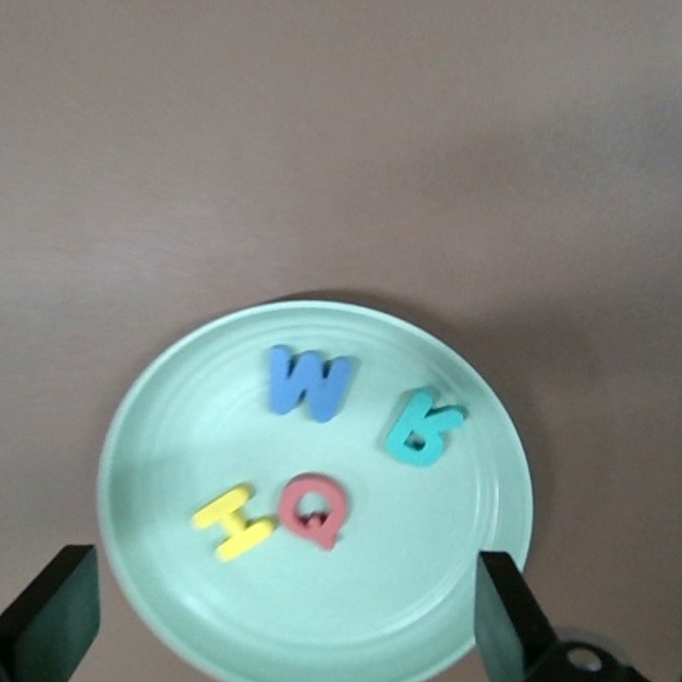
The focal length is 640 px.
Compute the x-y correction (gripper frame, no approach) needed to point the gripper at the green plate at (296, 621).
Left by 0.7 cm and down by 9.7 cm

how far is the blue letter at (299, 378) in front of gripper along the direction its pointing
Around 13.9 cm

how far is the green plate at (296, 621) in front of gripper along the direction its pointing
Around 15.7 cm

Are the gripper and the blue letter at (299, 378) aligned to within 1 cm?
No

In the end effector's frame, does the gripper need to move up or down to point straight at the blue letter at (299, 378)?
Up

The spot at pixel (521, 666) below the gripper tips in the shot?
Yes

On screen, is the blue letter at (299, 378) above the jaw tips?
Yes

